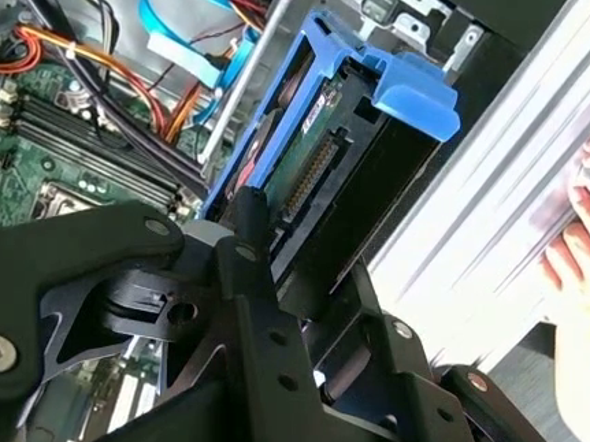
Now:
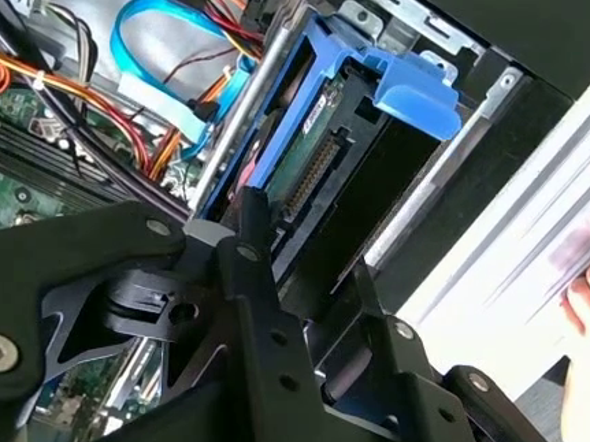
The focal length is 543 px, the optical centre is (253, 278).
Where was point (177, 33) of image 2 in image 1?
[189, 12]
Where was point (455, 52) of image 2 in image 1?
[426, 13]
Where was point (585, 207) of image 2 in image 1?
[560, 171]
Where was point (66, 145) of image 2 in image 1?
[88, 116]
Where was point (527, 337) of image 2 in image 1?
[512, 295]
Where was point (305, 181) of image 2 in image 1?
moved
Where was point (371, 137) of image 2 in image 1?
moved
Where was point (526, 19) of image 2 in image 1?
out of view
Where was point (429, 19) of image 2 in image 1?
out of view
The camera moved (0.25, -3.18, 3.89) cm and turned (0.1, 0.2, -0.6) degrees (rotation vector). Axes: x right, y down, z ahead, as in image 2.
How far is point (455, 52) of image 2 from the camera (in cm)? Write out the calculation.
In image 1: (426, 13)
Lens distortion: small
Without the rotation = (426, 13) rotated by (-0.1, -0.2, 0.6) degrees = (427, 16)
Shift in y = 16 - 52 = -36 px
Pixels from centre = 16 - 278 = -262 px
Depth = (focal length * move down - pixels from centre * move ahead) / shift = (543 * (-3.18) - (-262) * 3.89) / (-36) = (-1726.74 - (-1019.18)) / (-36) = -707.56 / (-36) = 19.7 cm
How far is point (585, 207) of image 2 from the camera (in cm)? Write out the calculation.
In image 1: (560, 171)
Lens distortion: small
Without the rotation = (560, 171) rotated by (-0.1, -0.2, 0.6) degrees = (558, 175)
Shift in y = 175 - 207 = -32 px
Pixels from centre = 175 - 278 = -103 px
Depth = (focal length * move down - pixels from centre * move ahead) / shift = (543 * (-3.18) - (-103) * 3.89) / (-32) = (-1726.74 - (-400.67)) / (-32) = -1326.07 / (-32) = 41.4 cm
